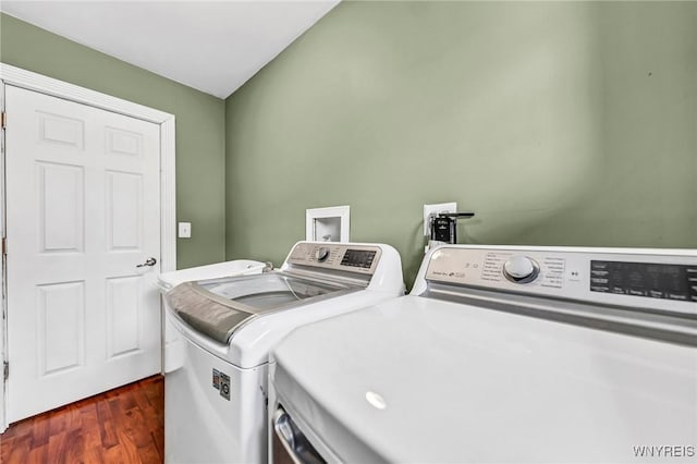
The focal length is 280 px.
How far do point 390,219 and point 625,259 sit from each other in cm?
81

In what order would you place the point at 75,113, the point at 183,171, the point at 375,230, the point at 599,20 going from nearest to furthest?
1. the point at 599,20
2. the point at 375,230
3. the point at 75,113
4. the point at 183,171

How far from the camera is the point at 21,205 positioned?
162 centimetres

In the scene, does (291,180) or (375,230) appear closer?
(375,230)

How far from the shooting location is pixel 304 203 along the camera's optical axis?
68.1 inches

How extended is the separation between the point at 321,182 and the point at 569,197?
1142 mm

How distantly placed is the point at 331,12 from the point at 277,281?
4.94ft

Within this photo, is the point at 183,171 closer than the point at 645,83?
No

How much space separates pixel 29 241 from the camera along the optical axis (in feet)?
5.43

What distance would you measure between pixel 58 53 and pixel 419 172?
2321mm

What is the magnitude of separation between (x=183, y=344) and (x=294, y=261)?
0.61 metres

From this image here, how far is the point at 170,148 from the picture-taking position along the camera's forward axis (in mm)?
2162

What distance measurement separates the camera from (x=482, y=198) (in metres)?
1.01

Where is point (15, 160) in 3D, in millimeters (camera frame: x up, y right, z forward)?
(409, -1905, 1601)

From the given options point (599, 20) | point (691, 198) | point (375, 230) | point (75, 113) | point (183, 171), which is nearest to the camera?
point (691, 198)

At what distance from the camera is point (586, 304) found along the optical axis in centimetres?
63

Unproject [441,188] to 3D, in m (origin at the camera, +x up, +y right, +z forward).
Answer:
(0.17, 0.37, 1.12)

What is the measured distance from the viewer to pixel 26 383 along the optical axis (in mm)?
1647

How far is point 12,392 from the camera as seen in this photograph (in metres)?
1.61

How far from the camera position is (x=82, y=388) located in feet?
5.97

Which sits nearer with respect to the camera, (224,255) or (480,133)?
(480,133)

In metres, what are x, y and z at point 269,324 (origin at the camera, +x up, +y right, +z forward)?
(-0.22, -0.19, 0.67)

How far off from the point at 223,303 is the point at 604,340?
2.89 ft
